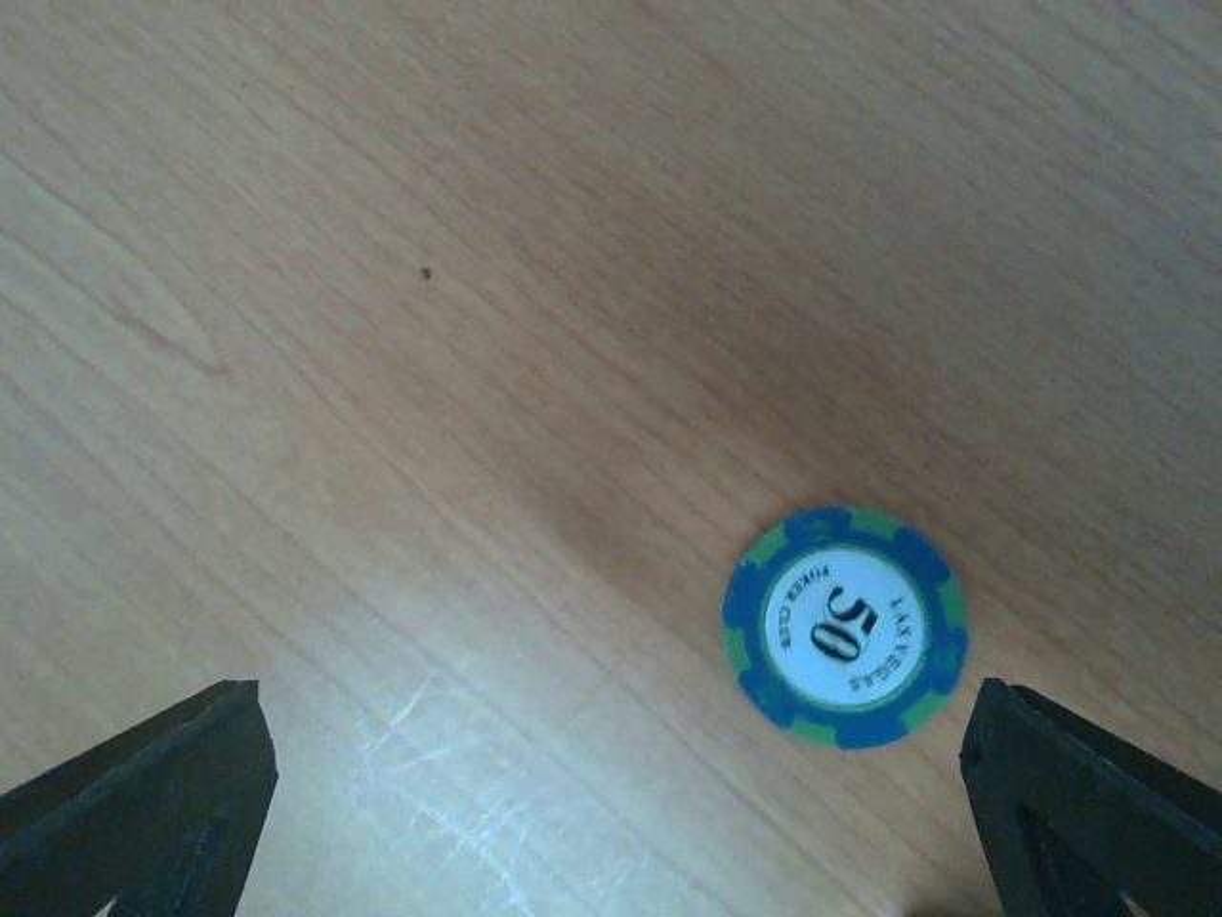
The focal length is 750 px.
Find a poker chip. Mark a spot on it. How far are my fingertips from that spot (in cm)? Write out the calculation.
Where the fingertips would meet: at (620, 722), depth ≈ 9.5 cm
Poker chip: at (842, 612), depth ≈ 12.5 cm
Ahead = object depth - fingertip depth = 12.5 - 9.5 = 3.0 cm
Right of the fingertips ≈ 3.8 cm
Down from the fingertips ≈ -0.8 cm
Straight-line distance = sqrt(ahead^2 + right^2 + down^2) = sqrt(3.0^2 + 3.8^2 + (-0.8)^2) = 4.9 cm
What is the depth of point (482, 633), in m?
0.142
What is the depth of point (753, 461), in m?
0.131
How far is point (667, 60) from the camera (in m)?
0.131
